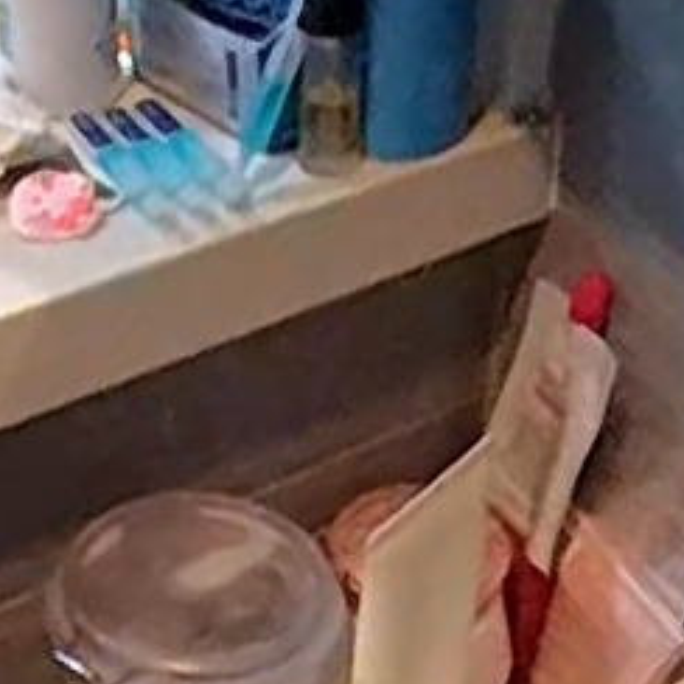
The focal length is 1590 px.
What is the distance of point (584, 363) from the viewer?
1.897ft

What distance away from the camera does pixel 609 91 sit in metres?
0.56

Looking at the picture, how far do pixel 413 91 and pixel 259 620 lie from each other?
0.18 metres

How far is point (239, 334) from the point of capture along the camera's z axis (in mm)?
526

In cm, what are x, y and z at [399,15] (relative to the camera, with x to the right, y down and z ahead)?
(1.8, -10.5, 52.1)

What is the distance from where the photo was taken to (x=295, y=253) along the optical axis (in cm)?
52.7

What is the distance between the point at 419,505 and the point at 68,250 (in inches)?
5.31

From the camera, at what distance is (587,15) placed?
0.55 metres

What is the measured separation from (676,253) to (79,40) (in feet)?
0.74

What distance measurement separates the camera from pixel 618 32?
54.3cm

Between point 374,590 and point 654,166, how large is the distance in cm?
18.6

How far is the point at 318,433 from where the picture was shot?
1.974 feet

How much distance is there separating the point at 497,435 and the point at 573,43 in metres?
0.16

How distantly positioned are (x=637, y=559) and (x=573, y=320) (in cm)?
9.3

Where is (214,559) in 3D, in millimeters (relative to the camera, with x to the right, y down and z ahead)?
(-41, 70, 510)

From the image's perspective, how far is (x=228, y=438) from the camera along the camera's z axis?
566 millimetres

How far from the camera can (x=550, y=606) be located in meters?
0.62

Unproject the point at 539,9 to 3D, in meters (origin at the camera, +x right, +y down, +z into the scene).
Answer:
(0.067, -0.114, 0.561)
